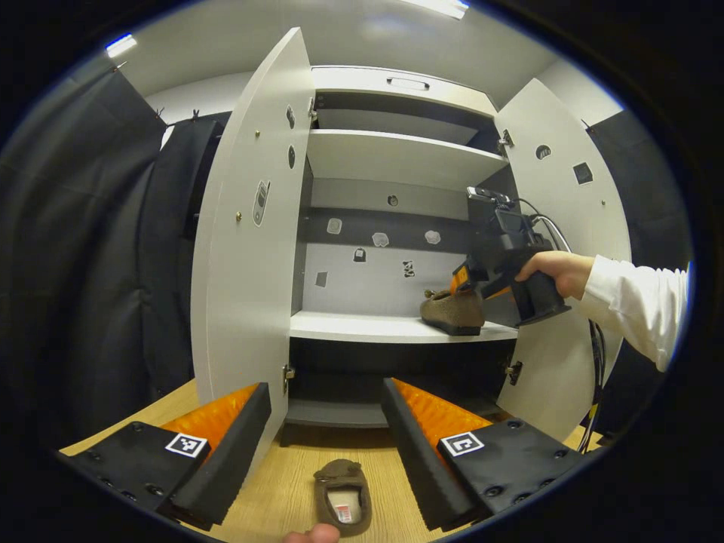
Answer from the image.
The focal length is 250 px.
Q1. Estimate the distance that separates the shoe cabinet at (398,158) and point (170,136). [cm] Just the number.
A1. 123.9

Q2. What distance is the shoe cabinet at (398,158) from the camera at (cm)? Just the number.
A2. 58.2

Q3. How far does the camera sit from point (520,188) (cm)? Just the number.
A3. 44.3

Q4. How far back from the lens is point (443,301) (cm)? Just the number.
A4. 44.8

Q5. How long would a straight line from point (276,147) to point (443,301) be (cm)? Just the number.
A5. 40.8

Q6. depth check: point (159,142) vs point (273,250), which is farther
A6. point (159,142)

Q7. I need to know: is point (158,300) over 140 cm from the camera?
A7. no

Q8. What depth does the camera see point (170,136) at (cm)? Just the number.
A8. 79.4

